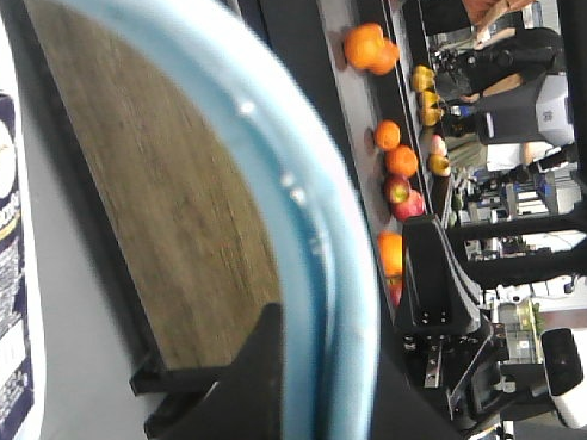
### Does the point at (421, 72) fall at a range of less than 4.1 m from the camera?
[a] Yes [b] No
[a]

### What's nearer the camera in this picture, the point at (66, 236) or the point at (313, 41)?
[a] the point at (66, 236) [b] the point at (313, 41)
[b]

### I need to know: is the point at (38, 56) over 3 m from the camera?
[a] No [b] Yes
[a]

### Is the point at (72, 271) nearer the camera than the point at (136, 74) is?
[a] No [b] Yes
[a]

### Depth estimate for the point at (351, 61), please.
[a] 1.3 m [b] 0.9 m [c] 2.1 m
[a]

